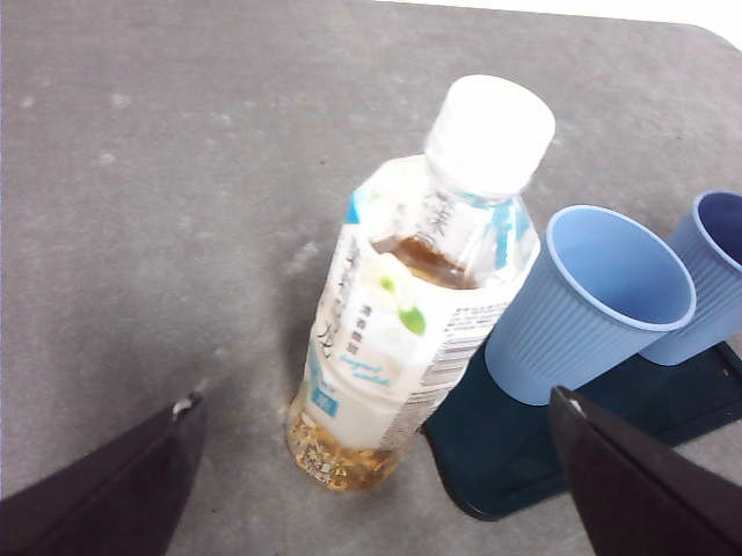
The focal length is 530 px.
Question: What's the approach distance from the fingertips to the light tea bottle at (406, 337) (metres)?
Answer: 0.046

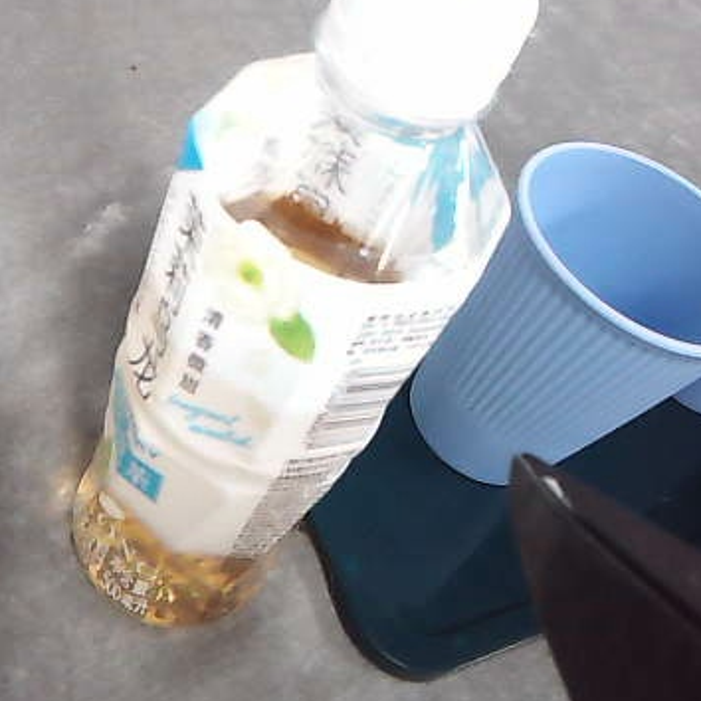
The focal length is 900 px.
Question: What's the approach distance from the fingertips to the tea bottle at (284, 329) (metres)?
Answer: 0.043

